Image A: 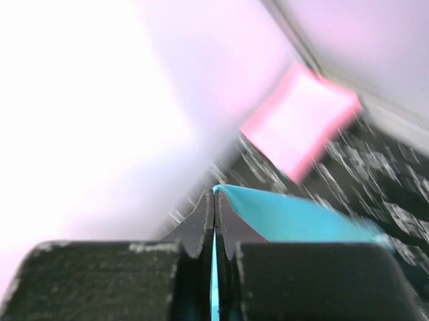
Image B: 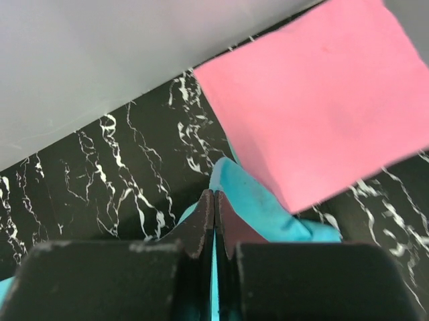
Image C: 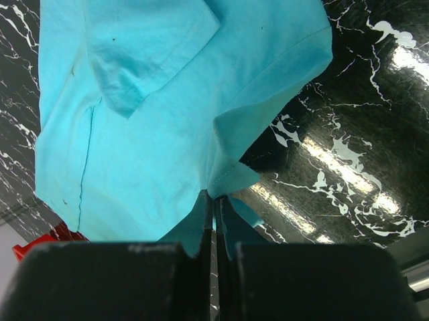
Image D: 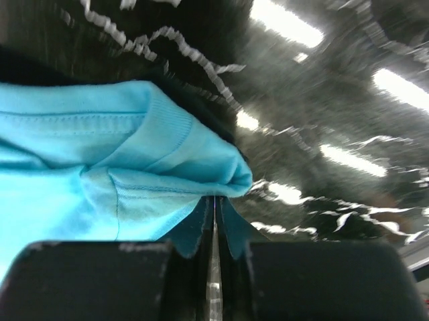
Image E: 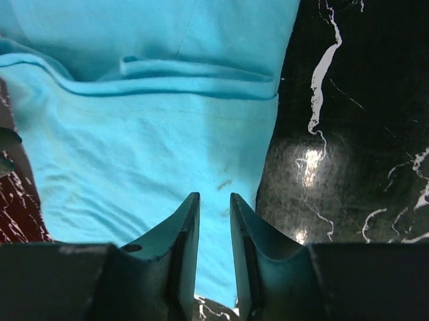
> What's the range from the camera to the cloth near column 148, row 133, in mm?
172 mm
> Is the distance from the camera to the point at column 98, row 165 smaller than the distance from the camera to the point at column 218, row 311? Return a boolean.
True
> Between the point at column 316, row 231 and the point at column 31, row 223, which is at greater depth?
The point at column 31, row 223
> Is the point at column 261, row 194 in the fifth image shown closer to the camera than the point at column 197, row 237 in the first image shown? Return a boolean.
False
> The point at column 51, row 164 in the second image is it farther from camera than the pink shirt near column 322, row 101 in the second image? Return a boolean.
True
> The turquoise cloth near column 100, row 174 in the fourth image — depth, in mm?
113 mm
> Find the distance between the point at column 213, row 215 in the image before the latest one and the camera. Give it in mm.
110 mm
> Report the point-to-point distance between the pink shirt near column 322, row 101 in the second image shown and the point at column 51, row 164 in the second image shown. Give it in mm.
404 mm
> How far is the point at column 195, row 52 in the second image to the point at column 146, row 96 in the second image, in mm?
100 mm
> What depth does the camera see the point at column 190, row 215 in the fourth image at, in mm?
106 mm
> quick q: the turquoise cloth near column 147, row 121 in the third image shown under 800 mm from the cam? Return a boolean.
True
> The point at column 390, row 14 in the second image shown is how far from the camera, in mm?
299 mm
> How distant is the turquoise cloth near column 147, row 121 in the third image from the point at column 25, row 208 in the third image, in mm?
592 mm
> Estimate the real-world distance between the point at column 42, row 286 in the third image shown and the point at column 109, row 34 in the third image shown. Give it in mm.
306 mm
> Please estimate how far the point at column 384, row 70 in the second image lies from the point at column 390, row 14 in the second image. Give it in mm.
69 mm
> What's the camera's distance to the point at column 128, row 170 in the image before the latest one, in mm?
115 mm
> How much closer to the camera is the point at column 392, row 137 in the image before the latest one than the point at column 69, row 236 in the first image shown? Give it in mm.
629 mm
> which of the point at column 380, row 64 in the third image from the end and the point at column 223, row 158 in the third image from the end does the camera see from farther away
The point at column 380, row 64 in the third image from the end
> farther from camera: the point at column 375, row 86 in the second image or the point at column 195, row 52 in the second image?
The point at column 195, row 52 in the second image
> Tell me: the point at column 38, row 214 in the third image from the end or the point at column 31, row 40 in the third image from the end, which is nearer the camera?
The point at column 31, row 40 in the third image from the end
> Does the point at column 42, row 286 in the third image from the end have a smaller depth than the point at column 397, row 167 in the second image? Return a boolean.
True
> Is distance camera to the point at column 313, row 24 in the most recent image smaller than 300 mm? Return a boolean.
True
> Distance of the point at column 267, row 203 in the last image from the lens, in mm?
191 mm
